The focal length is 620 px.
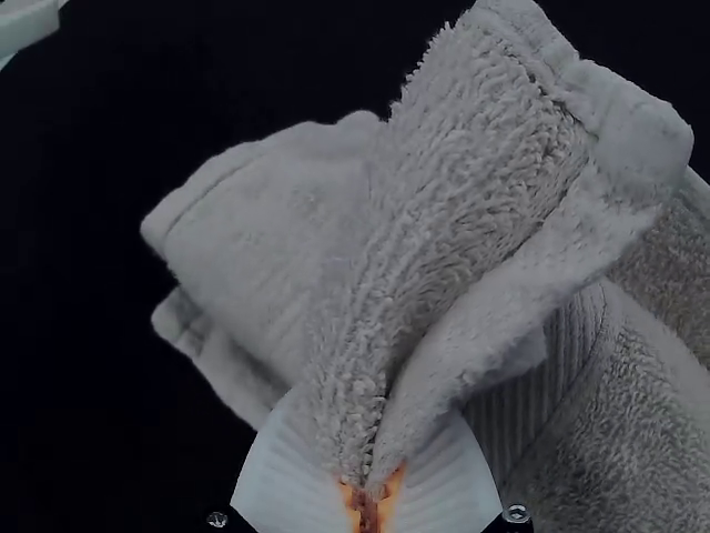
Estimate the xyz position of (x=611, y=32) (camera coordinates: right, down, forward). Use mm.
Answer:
(119, -119, 247)

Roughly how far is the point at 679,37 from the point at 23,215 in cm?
35.8

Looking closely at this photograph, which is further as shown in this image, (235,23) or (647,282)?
(235,23)

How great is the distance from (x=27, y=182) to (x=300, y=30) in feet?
0.583

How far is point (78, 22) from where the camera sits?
35.4 cm

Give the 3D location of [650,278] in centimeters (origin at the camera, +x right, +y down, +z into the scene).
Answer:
(9.9, -0.1, 19.0)

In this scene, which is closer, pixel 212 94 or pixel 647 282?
pixel 647 282

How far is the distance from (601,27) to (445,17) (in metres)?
0.078

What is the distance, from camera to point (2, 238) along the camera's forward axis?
0.287 m

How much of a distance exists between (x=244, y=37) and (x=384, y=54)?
8.2 cm

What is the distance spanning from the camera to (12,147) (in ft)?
1.052

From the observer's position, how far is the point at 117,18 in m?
0.340

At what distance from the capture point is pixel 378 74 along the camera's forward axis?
0.858ft

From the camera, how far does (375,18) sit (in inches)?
10.90

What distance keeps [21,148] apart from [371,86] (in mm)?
224

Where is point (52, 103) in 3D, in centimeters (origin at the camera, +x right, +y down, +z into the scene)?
(-19.7, -11.2, 32.5)

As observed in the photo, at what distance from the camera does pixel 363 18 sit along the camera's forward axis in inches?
10.99

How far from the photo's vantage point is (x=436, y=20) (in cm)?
26.8

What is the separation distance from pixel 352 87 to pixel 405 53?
30 millimetres

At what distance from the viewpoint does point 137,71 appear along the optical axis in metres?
0.310
